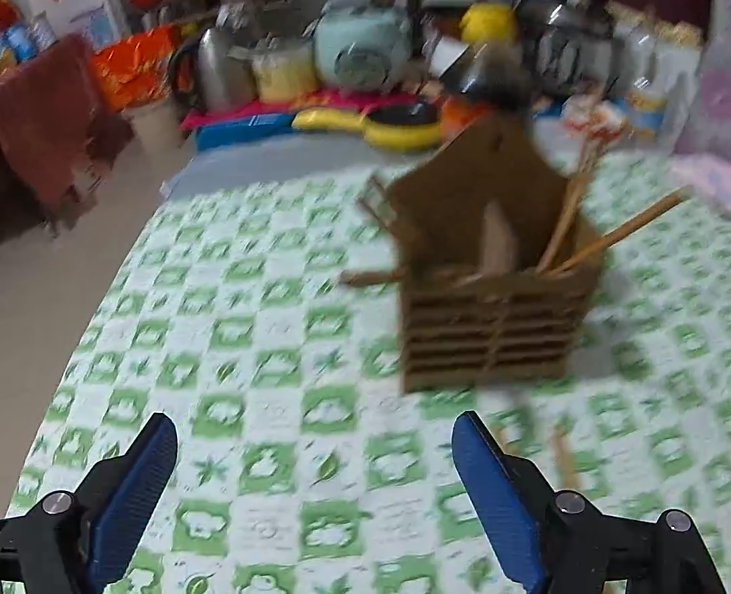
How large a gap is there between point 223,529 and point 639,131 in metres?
0.92

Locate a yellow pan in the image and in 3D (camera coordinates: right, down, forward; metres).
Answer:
(382, 121), at (0.036, -0.306, 0.686)

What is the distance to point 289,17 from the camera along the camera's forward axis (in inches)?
70.07

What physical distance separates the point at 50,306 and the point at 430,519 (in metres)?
1.50

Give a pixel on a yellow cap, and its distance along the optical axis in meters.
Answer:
(486, 22), 0.235 meters

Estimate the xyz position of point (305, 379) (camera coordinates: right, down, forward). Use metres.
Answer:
(-0.050, 0.070, 0.346)

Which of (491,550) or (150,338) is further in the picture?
(150,338)

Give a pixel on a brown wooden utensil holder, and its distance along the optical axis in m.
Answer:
[497, 315], 0.279 m

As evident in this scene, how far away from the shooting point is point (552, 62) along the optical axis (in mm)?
785

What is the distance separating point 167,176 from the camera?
166.7 cm

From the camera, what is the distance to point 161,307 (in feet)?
1.39

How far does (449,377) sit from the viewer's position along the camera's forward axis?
12.69 inches

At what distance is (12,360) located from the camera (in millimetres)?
1031

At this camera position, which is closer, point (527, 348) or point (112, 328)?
point (527, 348)

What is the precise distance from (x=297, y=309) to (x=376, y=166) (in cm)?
33.3

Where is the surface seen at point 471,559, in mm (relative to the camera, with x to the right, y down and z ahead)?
(75, 171, 231)

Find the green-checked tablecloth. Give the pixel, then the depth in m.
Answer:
(259, 362), 0.361 m

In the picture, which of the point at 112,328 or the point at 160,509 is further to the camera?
the point at 112,328

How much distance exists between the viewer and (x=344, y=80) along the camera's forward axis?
84.9 cm

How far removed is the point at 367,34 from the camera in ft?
2.55

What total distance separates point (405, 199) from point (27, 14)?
2.83 m
